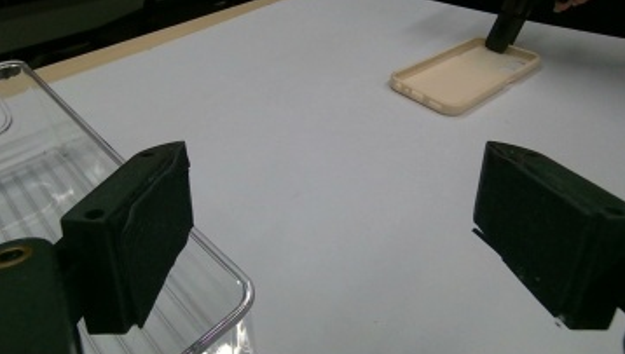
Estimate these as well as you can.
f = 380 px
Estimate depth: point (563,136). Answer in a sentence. Point (563,136) sits 31.7cm from the camera.
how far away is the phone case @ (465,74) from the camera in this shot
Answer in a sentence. Looking through the camera, the phone case @ (465,74) is about 40.0cm away.
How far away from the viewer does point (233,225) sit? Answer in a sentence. The range from the camera to point (233,225) is 24.2cm.
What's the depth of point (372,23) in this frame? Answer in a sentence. Point (372,23) sits 51.4cm from the camera.
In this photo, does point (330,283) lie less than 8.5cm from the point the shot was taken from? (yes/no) no
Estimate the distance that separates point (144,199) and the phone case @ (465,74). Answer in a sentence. The Euclidean distance from point (144,199) to the phone case @ (465,74) measures 39.6cm.
